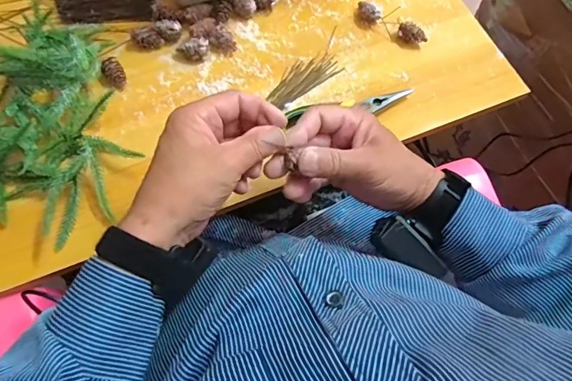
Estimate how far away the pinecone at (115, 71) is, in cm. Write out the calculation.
Endpoints: (113, 56), (113, 88)
Physical size ≈ 3.5 cm
Size in pixels = 88 − 56 = 32 px
Focal length ≈ 430 px
Depth = focal length × physical size / size in pixels = 430 × 3.5 / 32 = 47.0 cm
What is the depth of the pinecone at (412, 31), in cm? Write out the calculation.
Endpoints: (396, 33), (425, 33)
Physical size ≈ 3.4 cm
Size in pixels = 425 − 396 = 29 px
Depth = focal length × physical size / size in pixels = 430 × 3.4 / 29 = 50.4 cm
